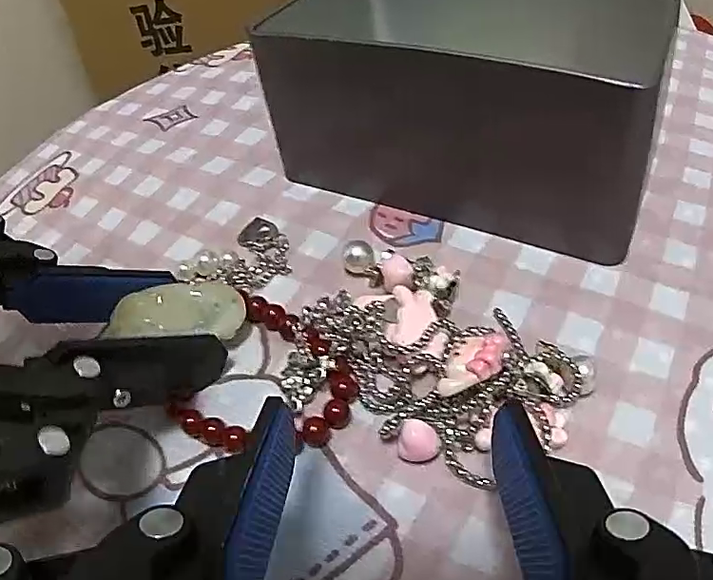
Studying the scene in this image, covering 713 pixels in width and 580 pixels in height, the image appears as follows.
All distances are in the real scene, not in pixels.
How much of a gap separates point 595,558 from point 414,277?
0.384 feet

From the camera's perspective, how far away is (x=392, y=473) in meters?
0.148

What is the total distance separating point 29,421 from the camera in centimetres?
11.2

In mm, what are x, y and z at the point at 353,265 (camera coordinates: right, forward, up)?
(-1, 197, 8)

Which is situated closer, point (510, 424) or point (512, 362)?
point (510, 424)

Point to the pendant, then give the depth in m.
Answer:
(180, 308), 0.175 m

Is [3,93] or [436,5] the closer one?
[436,5]

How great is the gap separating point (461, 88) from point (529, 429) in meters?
0.104

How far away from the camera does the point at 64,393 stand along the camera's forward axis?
0.388 ft

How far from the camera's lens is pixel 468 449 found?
14.8 centimetres

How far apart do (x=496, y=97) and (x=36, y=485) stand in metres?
0.154

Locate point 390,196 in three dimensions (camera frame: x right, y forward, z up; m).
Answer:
(0.012, 0.216, 0.035)

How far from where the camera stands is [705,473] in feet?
0.428

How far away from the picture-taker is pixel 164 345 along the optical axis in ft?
0.506

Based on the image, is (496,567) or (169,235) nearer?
(496,567)

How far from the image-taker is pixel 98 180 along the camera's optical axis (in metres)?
0.265

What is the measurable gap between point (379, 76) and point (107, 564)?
0.514 ft

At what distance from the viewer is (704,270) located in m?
0.175
